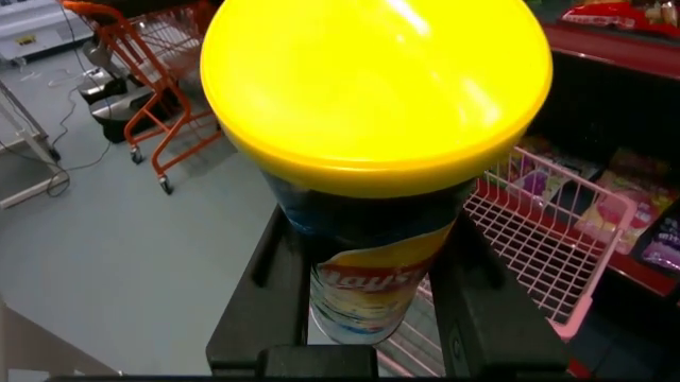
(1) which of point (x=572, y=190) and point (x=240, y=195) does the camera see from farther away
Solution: Point (x=240, y=195)
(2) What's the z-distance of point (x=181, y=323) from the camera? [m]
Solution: ~1.30 m
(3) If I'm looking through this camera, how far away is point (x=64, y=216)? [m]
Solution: ~1.84 m
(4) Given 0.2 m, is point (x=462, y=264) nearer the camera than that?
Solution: Yes
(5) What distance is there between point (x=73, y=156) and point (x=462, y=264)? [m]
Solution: ~2.83 m
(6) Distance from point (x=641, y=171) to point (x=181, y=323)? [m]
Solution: ~1.52 m
